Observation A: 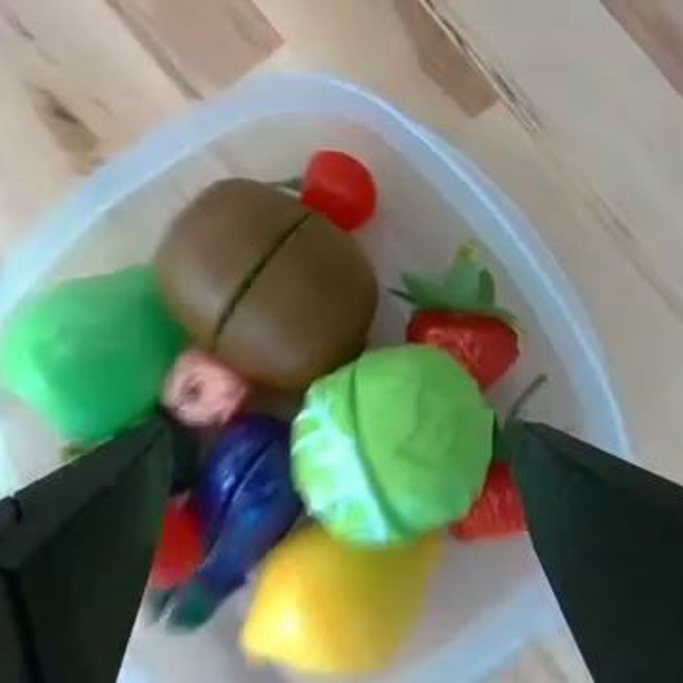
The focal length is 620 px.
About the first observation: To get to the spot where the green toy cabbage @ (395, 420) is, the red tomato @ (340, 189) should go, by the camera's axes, 1.0 centimeters to the right, 6.3 centimeters down and 3.8 centimeters back.
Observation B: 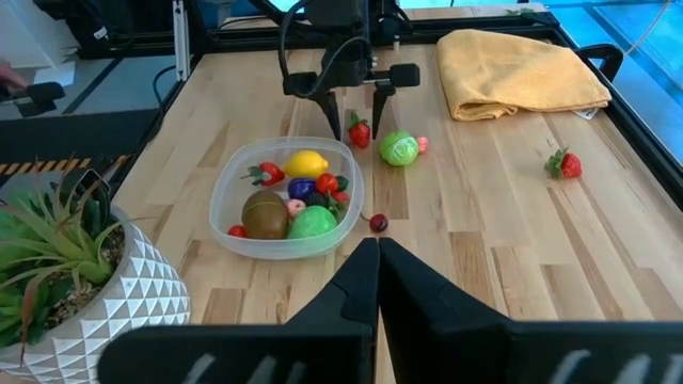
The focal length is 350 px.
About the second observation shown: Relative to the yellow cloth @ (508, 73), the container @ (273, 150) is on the left in the image.
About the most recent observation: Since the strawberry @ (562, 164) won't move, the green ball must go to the right in the image to meet it.
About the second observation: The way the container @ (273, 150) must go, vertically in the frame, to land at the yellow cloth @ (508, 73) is up.
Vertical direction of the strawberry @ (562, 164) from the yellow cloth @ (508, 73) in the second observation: down
